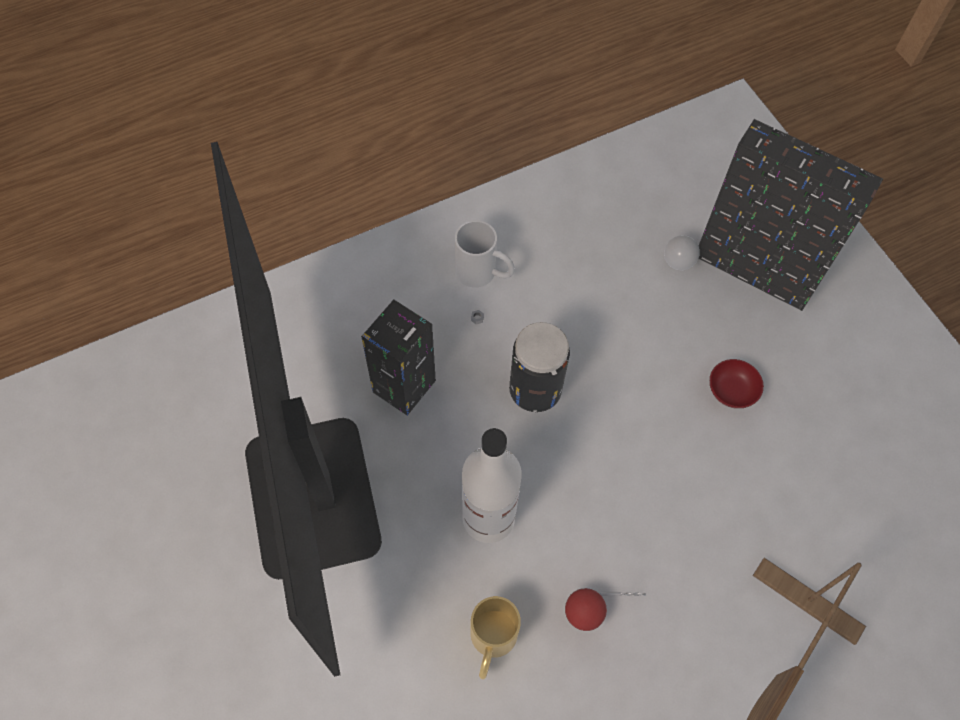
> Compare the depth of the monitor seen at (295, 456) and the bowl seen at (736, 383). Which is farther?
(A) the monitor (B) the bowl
B
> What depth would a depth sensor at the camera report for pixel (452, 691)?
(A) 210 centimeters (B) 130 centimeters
B
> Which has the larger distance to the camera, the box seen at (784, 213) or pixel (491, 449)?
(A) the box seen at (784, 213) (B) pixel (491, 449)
A
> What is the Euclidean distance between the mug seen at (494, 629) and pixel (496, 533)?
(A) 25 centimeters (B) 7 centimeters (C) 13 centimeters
C
